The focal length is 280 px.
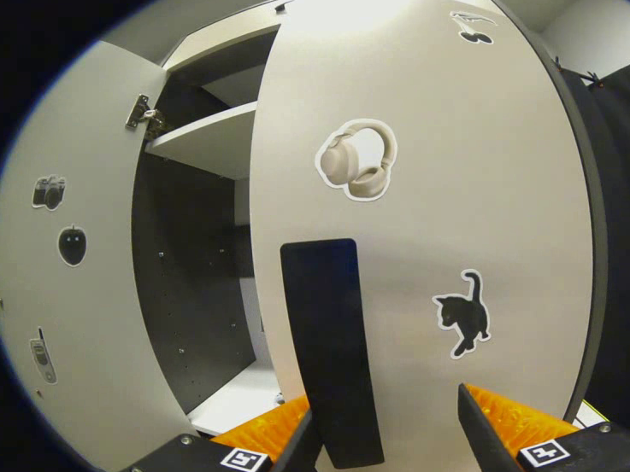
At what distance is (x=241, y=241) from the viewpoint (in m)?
0.56

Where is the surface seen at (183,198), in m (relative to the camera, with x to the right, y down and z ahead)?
(-0.232, -0.077, 0.425)

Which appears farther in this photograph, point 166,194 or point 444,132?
point 166,194

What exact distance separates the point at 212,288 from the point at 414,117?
45.6 cm

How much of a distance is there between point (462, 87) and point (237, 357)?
0.59m

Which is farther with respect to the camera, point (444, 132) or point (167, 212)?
point (167, 212)

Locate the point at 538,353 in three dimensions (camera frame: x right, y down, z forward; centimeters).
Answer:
(16.5, 10.1, 13.3)

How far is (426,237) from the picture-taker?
0.15 m

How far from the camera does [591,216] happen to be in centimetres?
12.7

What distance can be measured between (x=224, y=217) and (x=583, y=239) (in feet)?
1.86

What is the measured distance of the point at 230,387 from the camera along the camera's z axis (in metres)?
0.42

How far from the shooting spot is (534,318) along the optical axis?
136 mm

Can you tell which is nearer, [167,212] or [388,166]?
[388,166]

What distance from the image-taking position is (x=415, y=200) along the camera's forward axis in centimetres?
15.4

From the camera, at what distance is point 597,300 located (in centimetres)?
12.2

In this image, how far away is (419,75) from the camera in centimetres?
15.4

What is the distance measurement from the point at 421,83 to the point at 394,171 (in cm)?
8.3

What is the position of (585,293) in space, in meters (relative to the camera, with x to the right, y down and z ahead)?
(0.207, 0.046, 0.126)

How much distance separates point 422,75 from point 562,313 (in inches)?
9.15

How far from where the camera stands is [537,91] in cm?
13.6

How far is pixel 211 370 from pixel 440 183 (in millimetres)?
485
